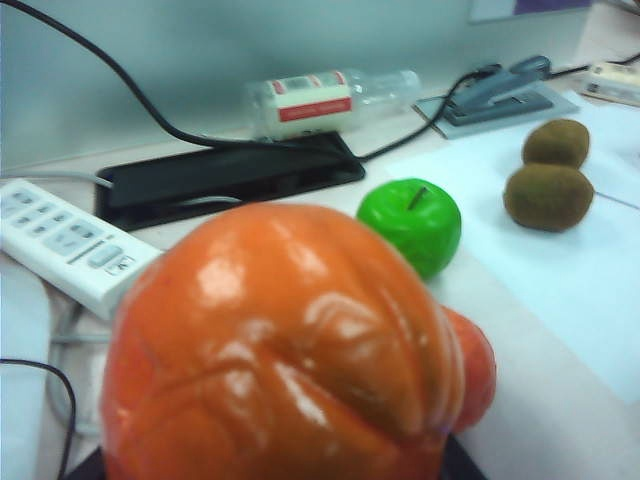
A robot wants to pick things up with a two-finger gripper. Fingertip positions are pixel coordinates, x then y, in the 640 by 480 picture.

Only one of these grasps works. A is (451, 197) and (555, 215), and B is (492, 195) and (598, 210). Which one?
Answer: B

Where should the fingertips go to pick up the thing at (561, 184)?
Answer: [[492, 192], [599, 216]]

